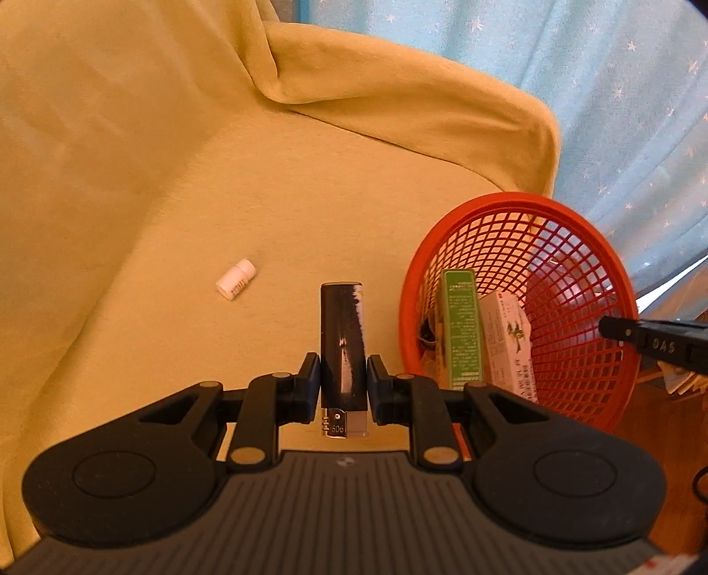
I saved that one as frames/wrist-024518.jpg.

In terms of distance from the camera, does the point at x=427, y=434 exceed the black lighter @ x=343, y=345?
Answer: No
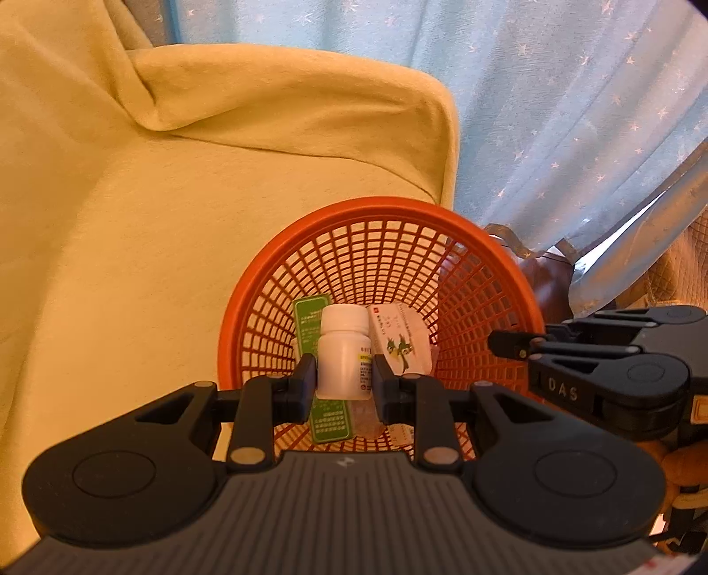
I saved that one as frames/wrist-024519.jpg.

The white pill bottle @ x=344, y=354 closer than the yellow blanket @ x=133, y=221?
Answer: Yes
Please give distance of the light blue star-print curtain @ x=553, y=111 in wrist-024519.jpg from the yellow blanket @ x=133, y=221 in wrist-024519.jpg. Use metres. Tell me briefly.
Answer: Approximately 0.730 m.
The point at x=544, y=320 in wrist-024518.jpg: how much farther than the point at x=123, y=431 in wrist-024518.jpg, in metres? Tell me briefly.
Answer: 0.249 m more distance.
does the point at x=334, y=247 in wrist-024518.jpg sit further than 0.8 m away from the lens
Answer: No
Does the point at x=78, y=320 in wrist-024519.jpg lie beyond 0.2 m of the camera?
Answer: Yes
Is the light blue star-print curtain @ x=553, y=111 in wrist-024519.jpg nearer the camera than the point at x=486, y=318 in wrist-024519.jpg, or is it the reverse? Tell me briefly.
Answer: The point at x=486, y=318 in wrist-024519.jpg.
